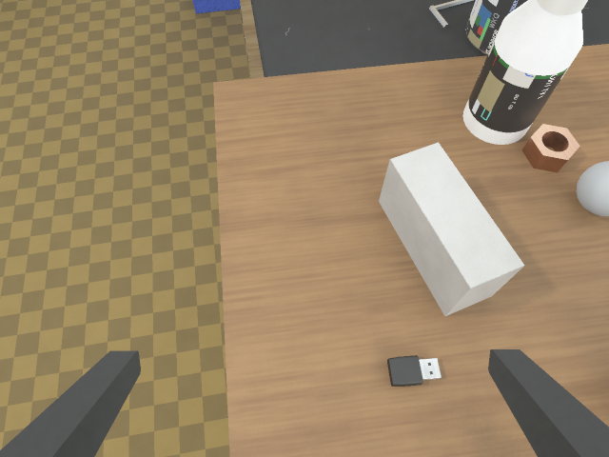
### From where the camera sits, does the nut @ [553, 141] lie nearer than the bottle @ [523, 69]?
no

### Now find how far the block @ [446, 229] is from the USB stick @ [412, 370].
about 8.9 centimeters

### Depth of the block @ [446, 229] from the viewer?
about 27.1 centimeters

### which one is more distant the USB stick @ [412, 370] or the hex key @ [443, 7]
the hex key

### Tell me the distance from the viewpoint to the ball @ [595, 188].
about 31.4 centimeters

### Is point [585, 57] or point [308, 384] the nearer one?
point [308, 384]

